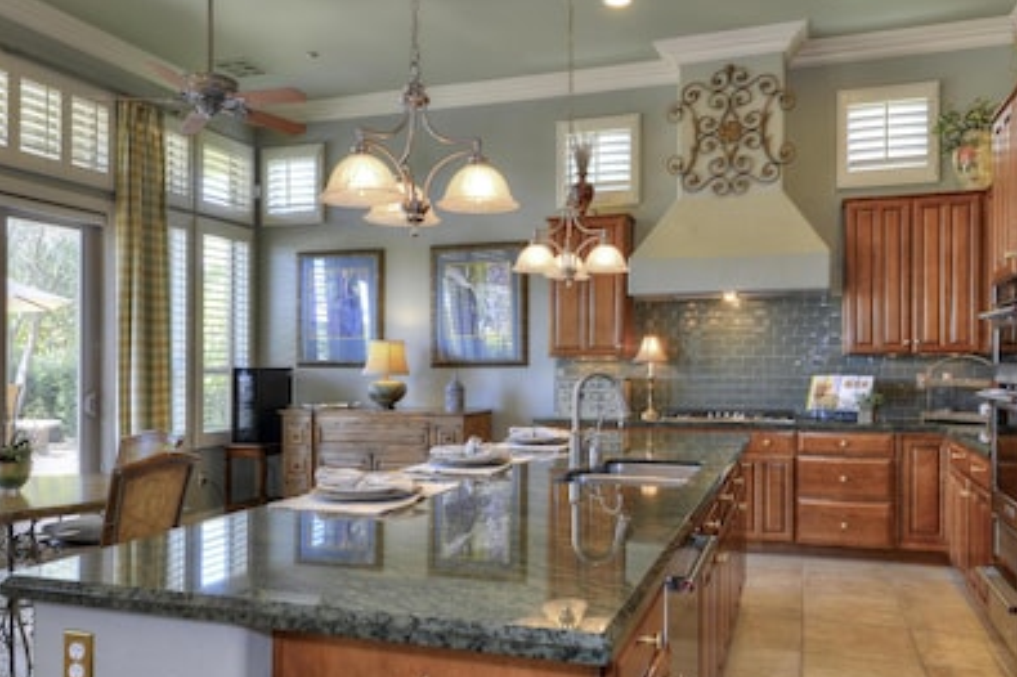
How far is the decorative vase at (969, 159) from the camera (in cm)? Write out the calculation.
Edges: (972, 132), (972, 189)
True size ≈ 37.0 cm
Size in pixels = 189 - 132 = 57 px
Focal length ≈ 770 px
Distance = focal length × true size / size in pixels = 770 × 37.0 / 57 = 499.8 cm
